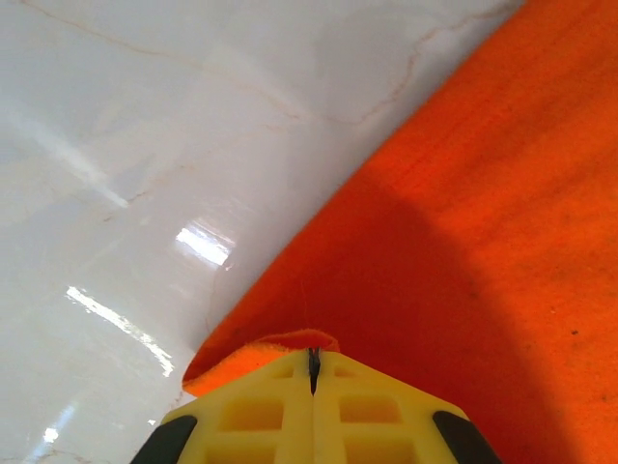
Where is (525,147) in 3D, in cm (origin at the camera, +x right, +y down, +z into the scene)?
(7.0, -2.7, 12.2)

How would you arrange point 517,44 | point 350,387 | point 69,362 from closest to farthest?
point 350,387, point 517,44, point 69,362

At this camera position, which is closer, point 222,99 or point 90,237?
point 222,99

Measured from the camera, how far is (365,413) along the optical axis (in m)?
0.073

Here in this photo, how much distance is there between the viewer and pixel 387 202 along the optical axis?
5.33 inches

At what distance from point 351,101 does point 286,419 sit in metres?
0.098

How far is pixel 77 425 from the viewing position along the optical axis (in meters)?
0.210

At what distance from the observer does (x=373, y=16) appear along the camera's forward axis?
11.5 centimetres

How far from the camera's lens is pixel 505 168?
125 mm

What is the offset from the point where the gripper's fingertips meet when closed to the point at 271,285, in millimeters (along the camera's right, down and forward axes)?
(-17, -13, 60)

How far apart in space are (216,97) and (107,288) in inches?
3.94

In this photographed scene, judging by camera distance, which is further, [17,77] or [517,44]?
[17,77]

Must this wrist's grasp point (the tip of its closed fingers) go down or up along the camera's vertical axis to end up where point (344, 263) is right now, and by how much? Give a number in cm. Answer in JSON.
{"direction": "up", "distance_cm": 2.3}

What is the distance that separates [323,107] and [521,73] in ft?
0.203

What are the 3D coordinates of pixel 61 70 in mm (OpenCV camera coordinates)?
(-88, -57, 132)

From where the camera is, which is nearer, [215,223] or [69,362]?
[215,223]

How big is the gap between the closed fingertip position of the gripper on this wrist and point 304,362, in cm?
1.2

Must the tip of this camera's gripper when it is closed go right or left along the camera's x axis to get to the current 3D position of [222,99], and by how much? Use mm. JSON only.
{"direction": "left", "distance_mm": 31}

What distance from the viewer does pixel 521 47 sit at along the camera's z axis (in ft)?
0.366

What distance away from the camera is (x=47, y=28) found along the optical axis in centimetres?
12.7

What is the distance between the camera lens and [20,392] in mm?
205

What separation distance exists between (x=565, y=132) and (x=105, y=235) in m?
0.173

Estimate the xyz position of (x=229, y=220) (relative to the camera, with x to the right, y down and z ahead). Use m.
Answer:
(-0.031, -0.004, 0.148)

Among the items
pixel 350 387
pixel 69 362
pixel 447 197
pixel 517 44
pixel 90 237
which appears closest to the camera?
pixel 350 387

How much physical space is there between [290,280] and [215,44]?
8.8 cm

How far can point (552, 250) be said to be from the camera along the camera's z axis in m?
0.134

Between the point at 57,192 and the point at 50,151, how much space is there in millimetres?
17
